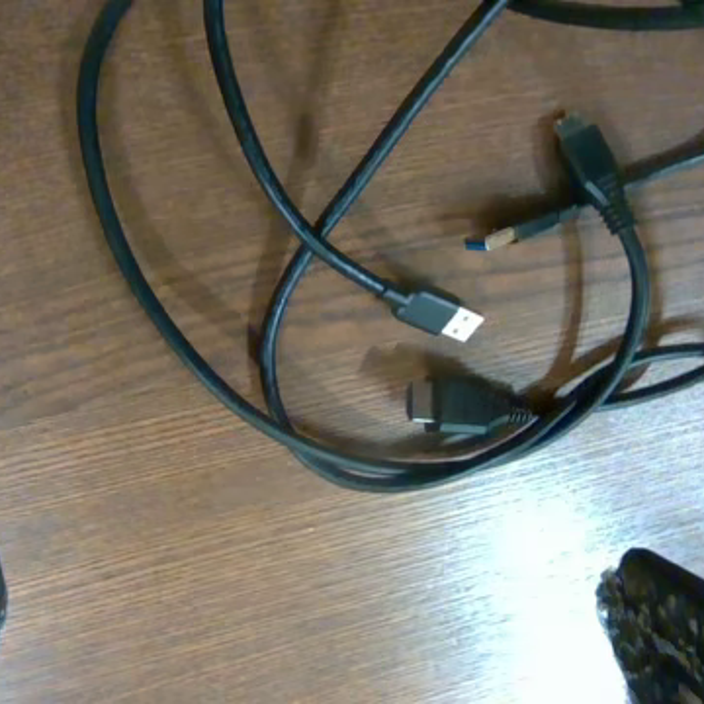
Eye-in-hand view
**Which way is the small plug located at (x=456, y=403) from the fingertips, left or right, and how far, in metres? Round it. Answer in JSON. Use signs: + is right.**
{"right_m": 0.05}

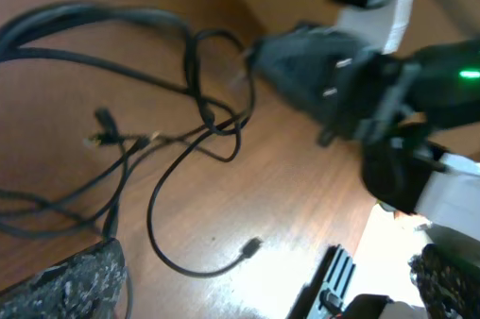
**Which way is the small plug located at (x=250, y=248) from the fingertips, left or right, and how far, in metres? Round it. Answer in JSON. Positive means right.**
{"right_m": -0.04}

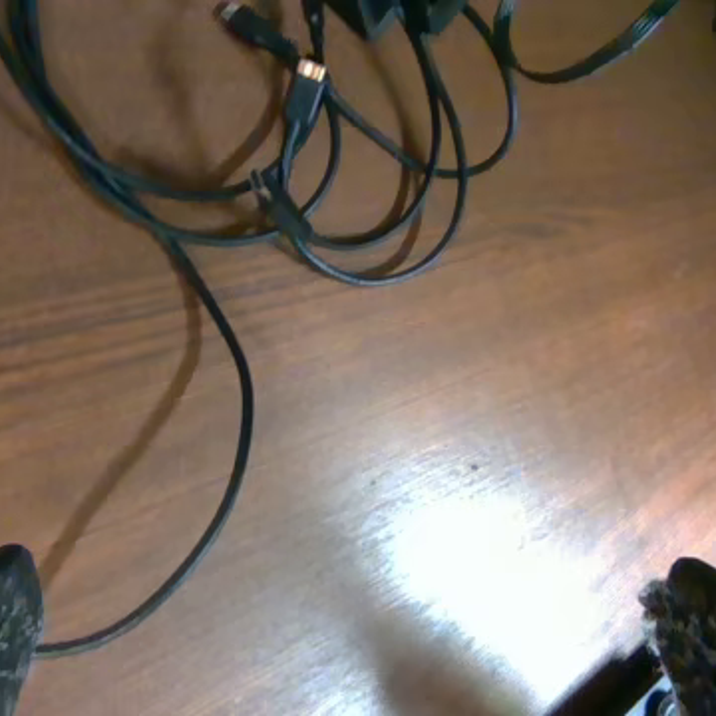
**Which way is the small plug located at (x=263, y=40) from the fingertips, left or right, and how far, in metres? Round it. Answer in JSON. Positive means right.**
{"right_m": -0.05}

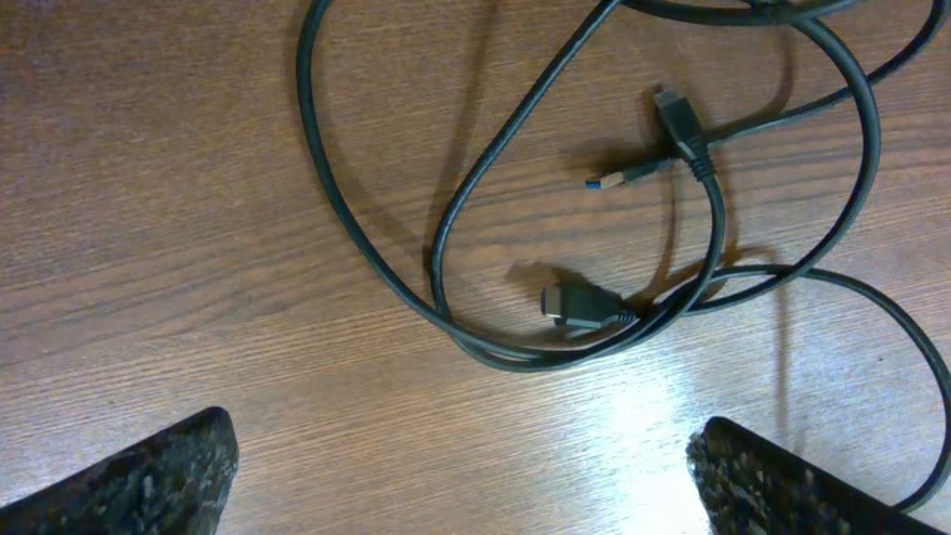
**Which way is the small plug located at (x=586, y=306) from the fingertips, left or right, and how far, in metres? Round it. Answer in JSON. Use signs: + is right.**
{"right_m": 0.05}

